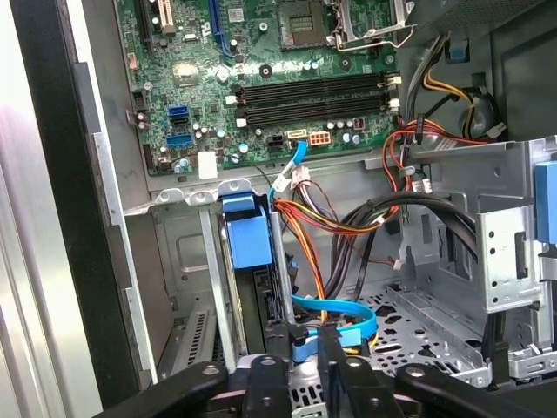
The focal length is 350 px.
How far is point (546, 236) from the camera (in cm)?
20.0
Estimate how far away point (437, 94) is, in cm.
35.5
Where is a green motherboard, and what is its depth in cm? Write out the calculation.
Position in the image: (237, 78)
Edge pixels: (130, 88), (395, 63)
Size in pixels = sqrt((395 - 130)^2 + (88 - 63)^2) = 266 px
True size ≈ 25.2 cm
Distance = focal length * true size / size in pixels = 350 * 25.2 / 266 = 33.2 cm
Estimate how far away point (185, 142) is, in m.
0.32
